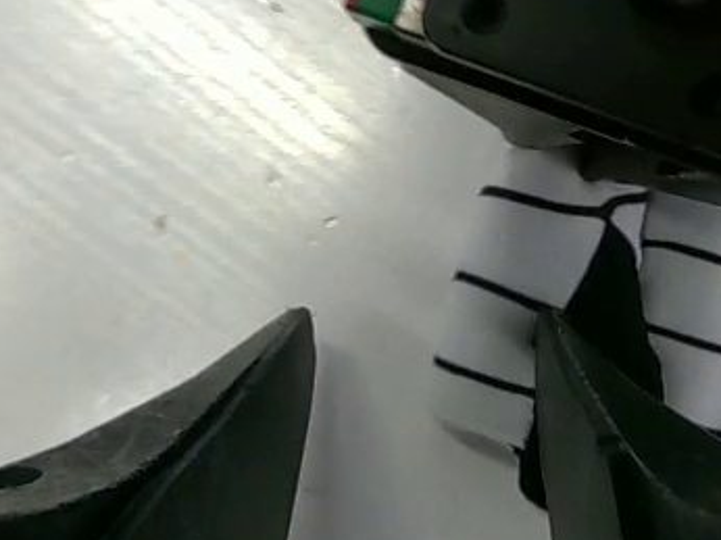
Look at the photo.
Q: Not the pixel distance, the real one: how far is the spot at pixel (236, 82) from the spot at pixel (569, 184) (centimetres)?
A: 7.2 cm
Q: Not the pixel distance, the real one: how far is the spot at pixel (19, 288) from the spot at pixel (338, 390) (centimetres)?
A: 6.6 cm
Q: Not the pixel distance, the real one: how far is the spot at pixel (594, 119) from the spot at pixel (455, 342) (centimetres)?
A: 9.2 cm
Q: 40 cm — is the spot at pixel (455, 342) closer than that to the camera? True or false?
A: true
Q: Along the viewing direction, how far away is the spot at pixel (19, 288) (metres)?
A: 0.170 m
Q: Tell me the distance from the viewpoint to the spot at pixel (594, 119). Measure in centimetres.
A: 7.9 cm
